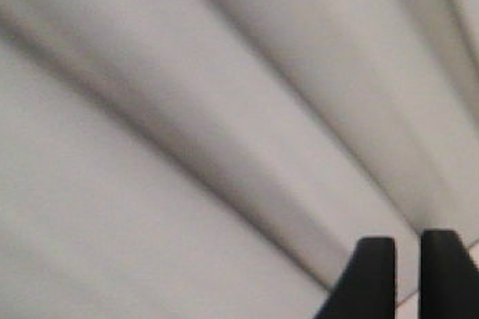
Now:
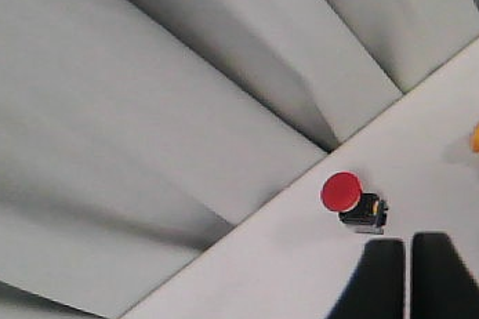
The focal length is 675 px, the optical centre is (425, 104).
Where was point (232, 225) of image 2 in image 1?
out of view
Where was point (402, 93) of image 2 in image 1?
hidden
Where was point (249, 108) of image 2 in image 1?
[302, 287]
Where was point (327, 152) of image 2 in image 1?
out of view
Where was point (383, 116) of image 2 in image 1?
hidden
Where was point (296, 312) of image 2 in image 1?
out of view
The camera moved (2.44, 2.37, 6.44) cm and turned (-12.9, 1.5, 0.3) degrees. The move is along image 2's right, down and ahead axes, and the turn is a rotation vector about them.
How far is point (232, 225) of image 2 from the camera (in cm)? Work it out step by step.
Same point in image 1: out of view, so can't triangulate
Depth by eye ≈ 74.4 cm
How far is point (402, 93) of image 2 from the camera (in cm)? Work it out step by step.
Same point in image 1: hidden, so can't triangulate
Depth by eye ≈ 74.5 cm
